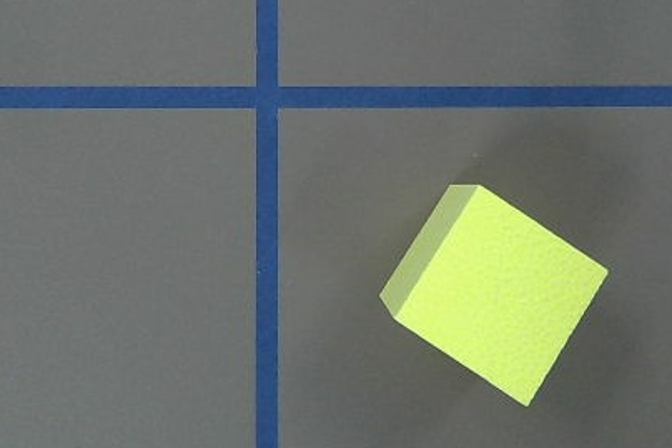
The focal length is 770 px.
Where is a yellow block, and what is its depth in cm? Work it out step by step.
Location: (488, 287)
Opposite edges: (449, 355), (537, 222)
Apparent size = √((537 - 449)² + (355 - 222)²) = 159 px
Physical size ≈ 6.0 cm
Depth = focal length · physical size / apparent size = 770 · 6.0 / 159 = 29.1 cm
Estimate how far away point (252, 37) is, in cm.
35.2
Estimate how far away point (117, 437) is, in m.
0.339
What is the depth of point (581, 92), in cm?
36.3
